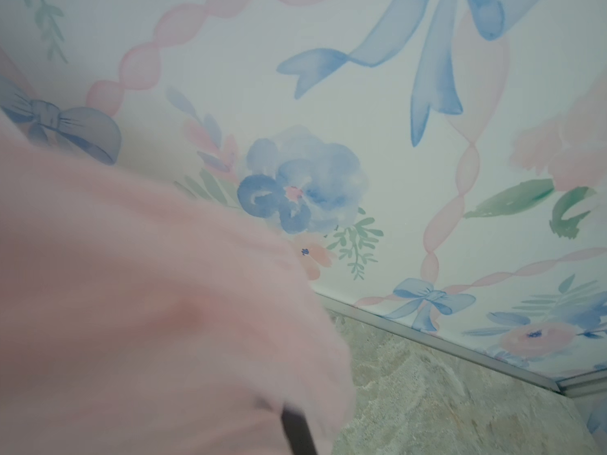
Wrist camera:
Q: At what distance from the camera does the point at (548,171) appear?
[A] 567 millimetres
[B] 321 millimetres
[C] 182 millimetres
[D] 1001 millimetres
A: B
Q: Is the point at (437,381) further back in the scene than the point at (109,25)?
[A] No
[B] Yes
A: B
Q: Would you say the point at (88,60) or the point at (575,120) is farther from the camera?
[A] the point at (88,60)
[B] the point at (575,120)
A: B
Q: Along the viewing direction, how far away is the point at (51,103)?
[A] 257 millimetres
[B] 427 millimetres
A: A
